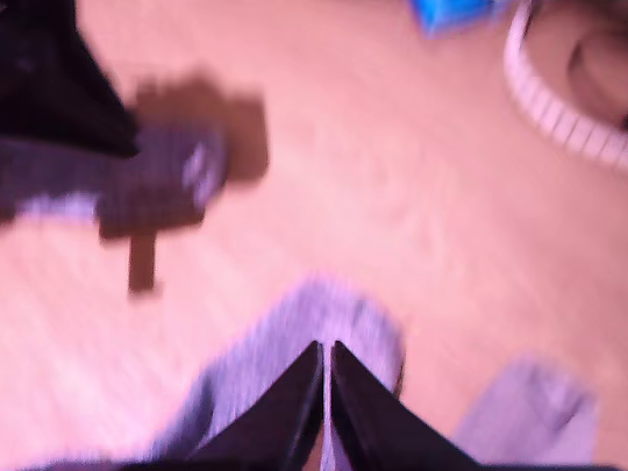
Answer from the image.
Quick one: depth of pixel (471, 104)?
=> Around 38.5 cm.
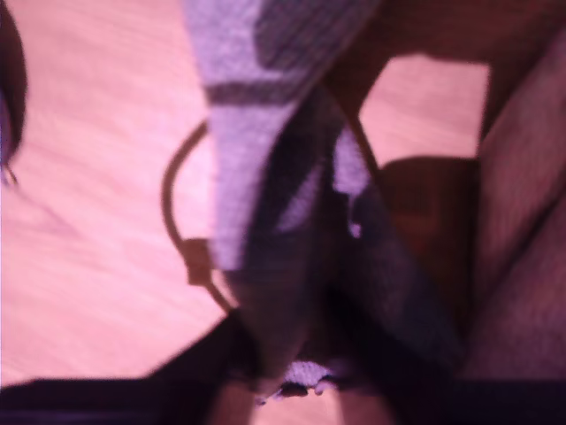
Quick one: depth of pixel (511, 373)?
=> Around 10.3 cm.
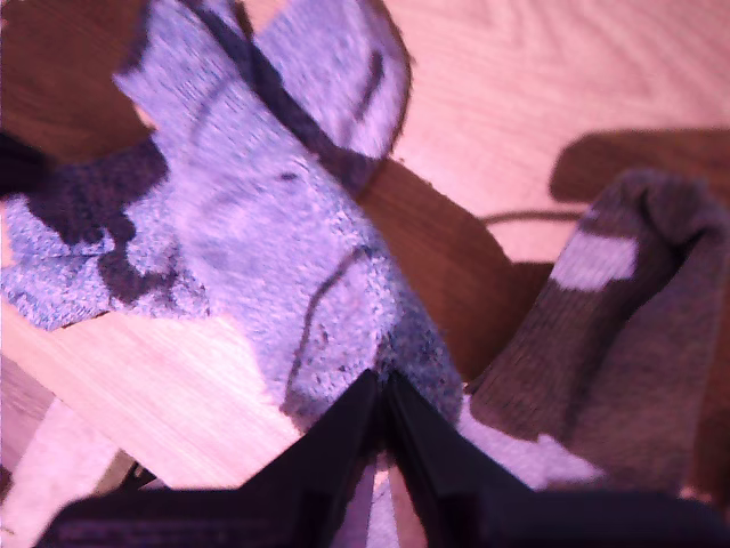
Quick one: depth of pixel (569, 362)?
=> Around 19.3 cm.
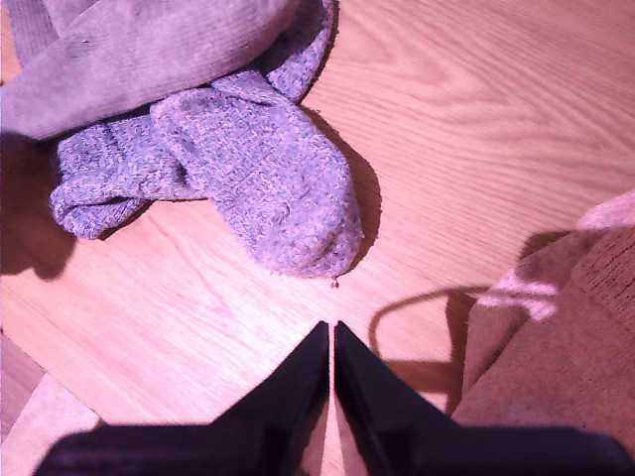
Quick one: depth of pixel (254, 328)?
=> Around 26.6 cm.
